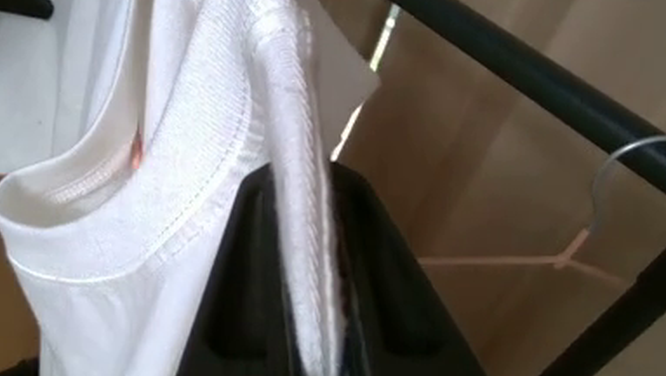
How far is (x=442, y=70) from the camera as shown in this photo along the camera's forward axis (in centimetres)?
64.2

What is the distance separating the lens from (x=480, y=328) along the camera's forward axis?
28.88 inches

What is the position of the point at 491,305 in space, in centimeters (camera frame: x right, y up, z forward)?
(18.9, -14.3, 70.7)

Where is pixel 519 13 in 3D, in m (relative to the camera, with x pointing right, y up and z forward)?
(0.172, 0.165, 0.560)

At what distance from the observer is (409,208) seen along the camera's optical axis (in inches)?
29.17

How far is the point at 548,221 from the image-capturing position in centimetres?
62.0

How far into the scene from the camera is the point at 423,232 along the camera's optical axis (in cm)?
74.0

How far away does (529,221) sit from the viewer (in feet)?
2.085

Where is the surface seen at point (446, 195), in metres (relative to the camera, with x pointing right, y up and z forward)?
(0.132, -0.010, 0.696)

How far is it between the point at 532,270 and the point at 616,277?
0.084 meters

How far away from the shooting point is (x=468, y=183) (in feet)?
2.196

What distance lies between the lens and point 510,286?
67.9 centimetres

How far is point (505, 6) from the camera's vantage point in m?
0.567
